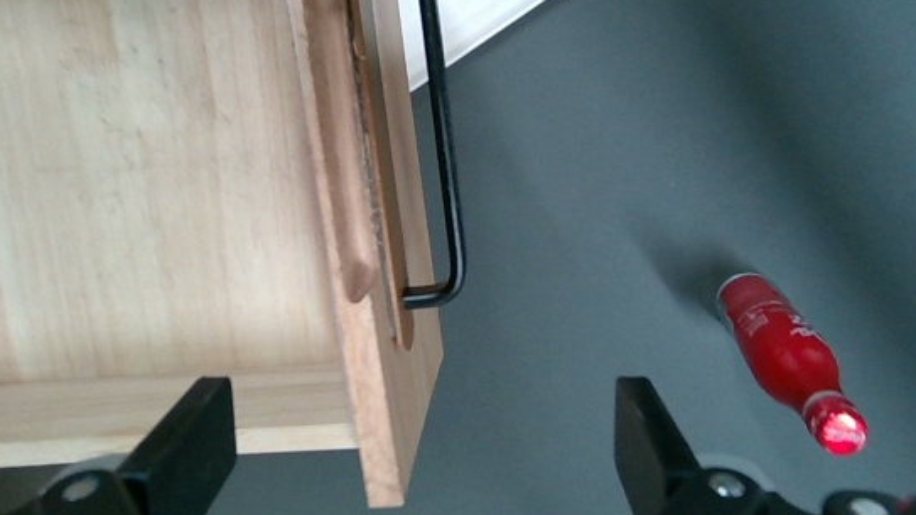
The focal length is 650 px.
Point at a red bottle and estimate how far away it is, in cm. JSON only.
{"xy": [790, 358], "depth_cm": 41.1}
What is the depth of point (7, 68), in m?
0.358
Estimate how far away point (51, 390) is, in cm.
37.2
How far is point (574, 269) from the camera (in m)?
0.555
